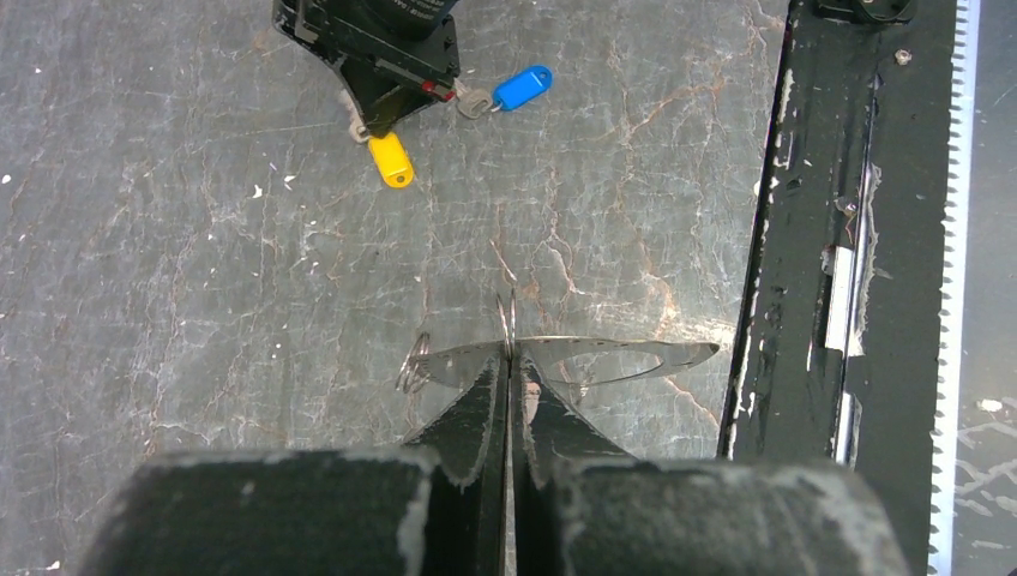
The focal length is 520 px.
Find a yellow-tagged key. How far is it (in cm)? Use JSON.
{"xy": [393, 165], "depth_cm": 36.9}
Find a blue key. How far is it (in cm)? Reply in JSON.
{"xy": [528, 84], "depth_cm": 38.4}
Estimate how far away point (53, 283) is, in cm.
36.8
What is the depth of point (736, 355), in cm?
33.0
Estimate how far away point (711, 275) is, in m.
0.342
